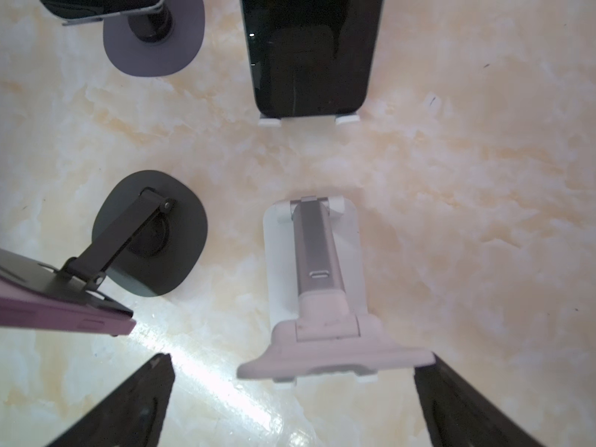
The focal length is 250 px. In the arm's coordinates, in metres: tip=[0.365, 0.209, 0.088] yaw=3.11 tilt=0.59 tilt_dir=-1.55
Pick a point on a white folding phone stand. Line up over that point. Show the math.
White folding phone stand: at (327, 334)
Spot straight below the gripper: (292, 367)
Gap right in the picture ~ 0.014 m
Gap up in the picture ~ 0.010 m
Picture right, in the arm's axes = (cos(yaw), sin(yaw)) = (cos(3.11), sin(3.11)) = (-1.000, 0.032)
Picture up, in the arm's axes = (-sin(yaw), cos(yaw)) = (-0.032, -1.000)
Move = gap right * picture right + gap up * picture up = 0.014 * (-1.000, 0.032) + 0.010 * (-0.032, -1.000) = (-0.014, -0.010) m
Target = tip + move = (0.365, 0.209) + (-0.014, -0.010) = (0.351, 0.199) m
Length of the move = sqrt((-0.014)**2 + (-0.010)**2) = 0.017 m
Lined up before the move (within 0.02 m)? 0.017 < 0.02, so yes
